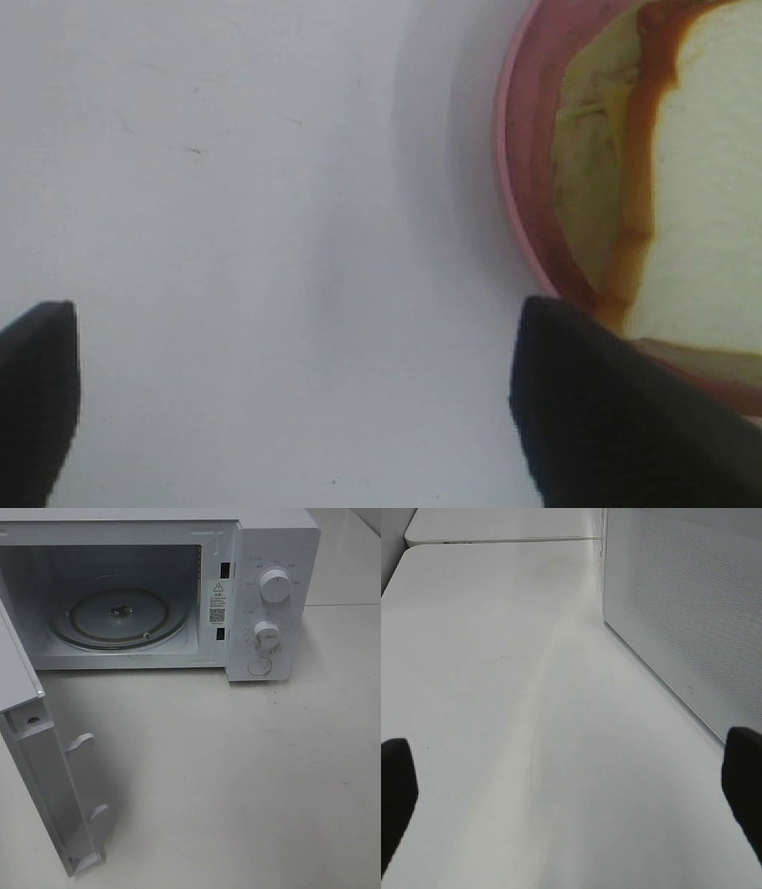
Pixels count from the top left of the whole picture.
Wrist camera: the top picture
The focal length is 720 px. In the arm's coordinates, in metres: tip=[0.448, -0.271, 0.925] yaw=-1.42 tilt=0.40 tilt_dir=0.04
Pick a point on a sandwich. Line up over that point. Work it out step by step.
Sandwich: at (704, 177)
Where the gripper would land: (266, 251)
Gap right in the picture ≈ 0.156 m
Gap up in the picture ≈ 0.032 m
Picture right, in the arm's axes = (cos(yaw), sin(yaw)) = (cos(-1.42), sin(-1.42)) = (0.150, -0.989)
Picture up, in the arm's axes = (-sin(yaw), cos(yaw)) = (0.989, 0.150)
Move = gap right · picture right + gap up · picture up = 0.156 · (0.150, -0.989) + 0.032 · (0.989, 0.150) = (0.055, -0.149) m
Goal = tip + move = (0.448, -0.271) + (0.055, -0.149) = (0.503, -0.420) m
Distance to move = √(0.055² + (-0.149)²) = 0.159 m
Lined up before the move (within 0.02 m)? 0.159 ≥ 0.02, so no
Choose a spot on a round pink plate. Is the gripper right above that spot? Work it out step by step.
Round pink plate: at (528, 104)
Where the gripper would land: (266, 251)
Gap right in the picture ≈ 0.108 m
Gap up in the picture ≈ 0.064 m
Picture right, in the arm's axes = (cos(yaw), sin(yaw)) = (cos(-1.42), sin(-1.42)) = (0.150, -0.989)
Picture up, in the arm's axes = (-sin(yaw), cos(yaw)) = (0.989, 0.150)
Move = gap right · picture right + gap up · picture up = 0.108 · (0.150, -0.989) + 0.064 · (0.989, 0.150) = (0.079, -0.097) m
Goal = tip + move = (0.448, -0.271) + (0.079, -0.097) = (0.527, -0.368) m
Distance to move = √(0.079² + (-0.097)²) = 0.125 m
Lined up (within 0.02 m)? 0.125 ≥ 0.02, so no
